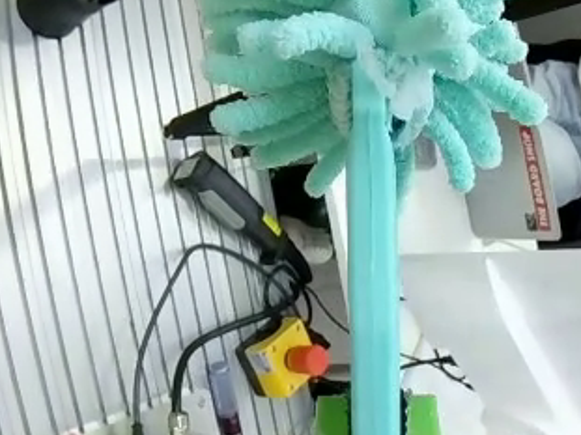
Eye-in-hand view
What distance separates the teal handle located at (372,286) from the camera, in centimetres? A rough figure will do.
14 centimetres
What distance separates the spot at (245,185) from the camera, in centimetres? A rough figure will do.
85 centimetres
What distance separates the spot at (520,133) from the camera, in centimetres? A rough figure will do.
91 centimetres
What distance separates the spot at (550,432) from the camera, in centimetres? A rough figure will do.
74 centimetres
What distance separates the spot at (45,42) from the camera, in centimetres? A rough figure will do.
70 centimetres
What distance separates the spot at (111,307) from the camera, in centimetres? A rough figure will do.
71 centimetres
